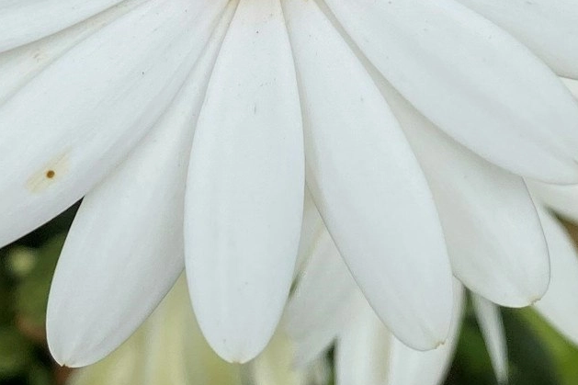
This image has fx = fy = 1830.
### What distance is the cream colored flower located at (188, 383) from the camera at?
Approximately 18.4 cm.

